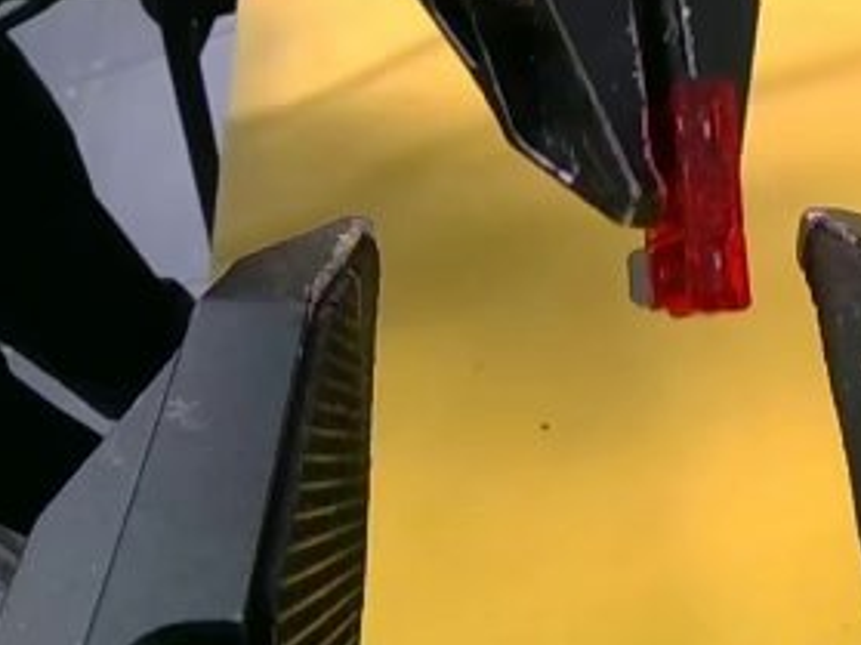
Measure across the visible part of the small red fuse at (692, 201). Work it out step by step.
Actual size: about 2.1 cm
Edges: (692, 81), (692, 316)
Size in the image = 316 - 81 = 235 px
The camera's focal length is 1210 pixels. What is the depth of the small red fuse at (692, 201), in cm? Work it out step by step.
Depth = focal length * actual size / size in the image = 1210 * 2.1 / 235 = 10.8 cm
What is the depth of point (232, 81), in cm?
40.0
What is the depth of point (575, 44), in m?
0.10
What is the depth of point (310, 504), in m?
0.07
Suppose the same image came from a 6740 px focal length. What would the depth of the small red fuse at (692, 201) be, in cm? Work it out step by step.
Depth = focal length * actual size / size in the image = 6740 * 2.1 / 235 = 60.2 cm
